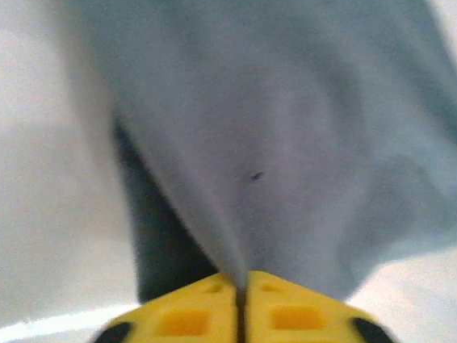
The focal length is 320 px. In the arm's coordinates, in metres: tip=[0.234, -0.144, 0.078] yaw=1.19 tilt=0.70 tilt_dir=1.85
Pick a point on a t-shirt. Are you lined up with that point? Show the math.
T-shirt: pixel (302, 138)
Where the gripper would land if lowered vertically: (176, 247)
Offset right in the image ≈ 0.057 m
Offset up in the image ≈ 0.046 m
Image right, in the arm's axes = (cos(yaw), sin(yaw)) = (cos(1.19), sin(1.19)) = (0.372, 0.928)
Image up, in the arm's axes = (-sin(yaw), cos(yaw)) = (-0.928, 0.372)
Move = offset right × image right + offset up × image up = 0.057 × (0.372, 0.928) + 0.046 × (-0.928, 0.372) = (-0.021, 0.070) m
Target = tip + move = (0.234, -0.144) + (-0.021, 0.070) = (0.213, -0.074) m
Length of the move = √((-0.021)² + 0.070²) = 0.073 m
Lined up (within 0.02 m)? 0.073 ≥ 0.02, so no
